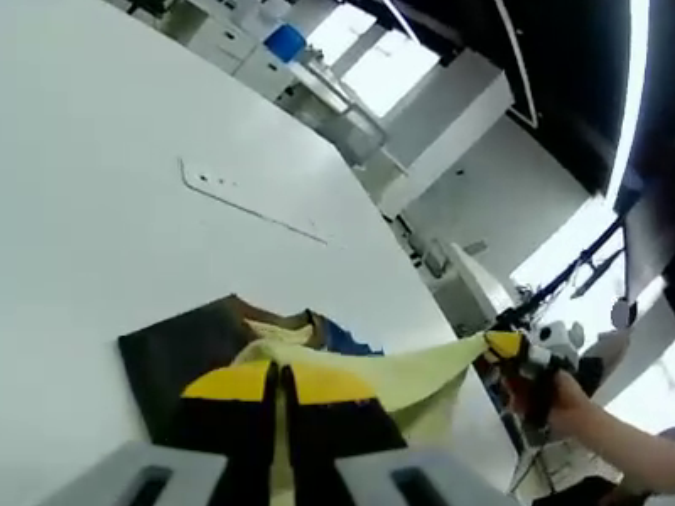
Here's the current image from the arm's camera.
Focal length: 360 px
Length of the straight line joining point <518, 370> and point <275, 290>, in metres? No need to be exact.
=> 0.34m
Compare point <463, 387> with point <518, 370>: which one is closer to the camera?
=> Point <518, 370>
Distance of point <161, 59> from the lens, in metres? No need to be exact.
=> 0.58m
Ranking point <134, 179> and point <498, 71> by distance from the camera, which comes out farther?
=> Point <498, 71>
